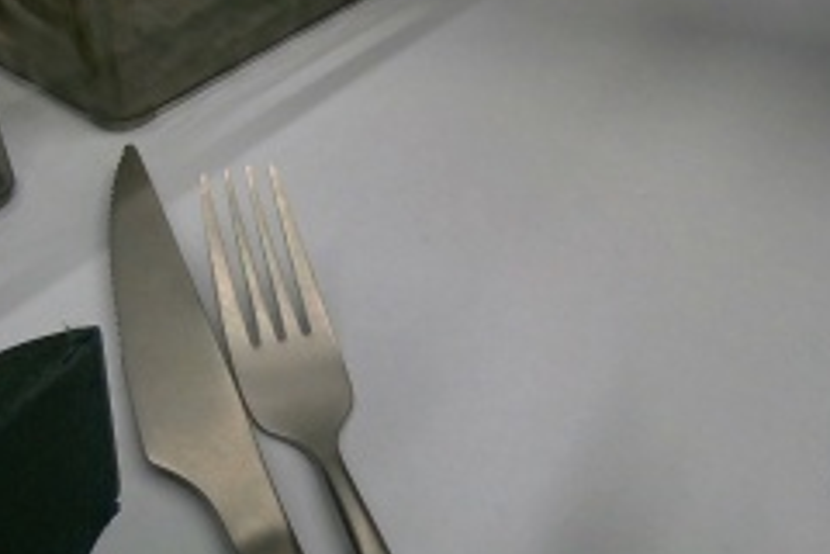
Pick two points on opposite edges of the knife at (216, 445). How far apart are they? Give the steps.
Real size ≈ 1.8 cm
Edges: (163, 468), (249, 432)
Apparent size = √((249 − 163)² + (468 − 432)²) = 93 px
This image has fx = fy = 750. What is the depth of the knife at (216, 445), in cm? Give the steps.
Distance from the camera = focal length × real size / apparent size = 750 × 1.8 / 93 = 14.5 cm
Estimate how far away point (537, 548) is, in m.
0.148
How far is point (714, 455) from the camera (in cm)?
16.8
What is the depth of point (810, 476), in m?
0.167
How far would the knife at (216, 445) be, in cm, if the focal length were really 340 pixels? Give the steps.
Distance from the camera = focal length × real size / apparent size = 340 × 1.8 / 93 = 6.6 cm
